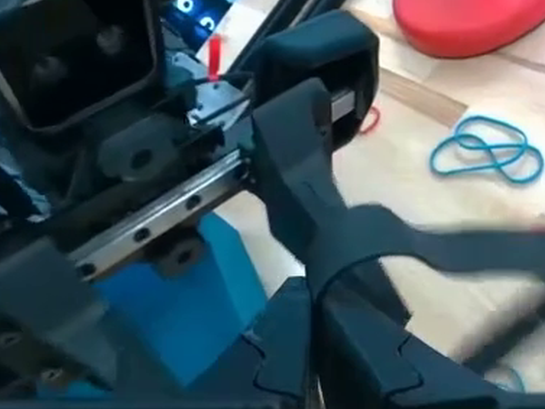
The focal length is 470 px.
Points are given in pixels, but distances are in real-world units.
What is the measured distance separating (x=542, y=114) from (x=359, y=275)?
0.927 feet

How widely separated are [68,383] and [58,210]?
0.175 feet

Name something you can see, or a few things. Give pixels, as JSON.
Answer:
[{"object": "dark band", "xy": [493, 259]}]

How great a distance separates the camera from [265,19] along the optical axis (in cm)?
55.3

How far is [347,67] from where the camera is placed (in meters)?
0.172

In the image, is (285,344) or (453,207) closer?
(285,344)

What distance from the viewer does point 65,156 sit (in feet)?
0.464

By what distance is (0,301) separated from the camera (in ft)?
0.361

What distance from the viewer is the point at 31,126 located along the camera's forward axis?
13.2cm

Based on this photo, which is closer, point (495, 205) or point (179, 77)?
point (179, 77)

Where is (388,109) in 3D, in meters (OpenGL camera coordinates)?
(0.102, 0.084, -0.419)

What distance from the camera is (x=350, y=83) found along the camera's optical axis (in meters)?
0.177

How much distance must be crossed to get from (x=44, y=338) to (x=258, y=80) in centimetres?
11.1

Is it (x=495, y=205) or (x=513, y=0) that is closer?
(x=495, y=205)

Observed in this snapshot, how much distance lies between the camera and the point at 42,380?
0.136m

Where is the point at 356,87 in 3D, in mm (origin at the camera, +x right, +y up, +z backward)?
(32, 44, -179)

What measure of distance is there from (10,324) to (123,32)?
83mm

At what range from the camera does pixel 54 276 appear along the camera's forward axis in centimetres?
11.6
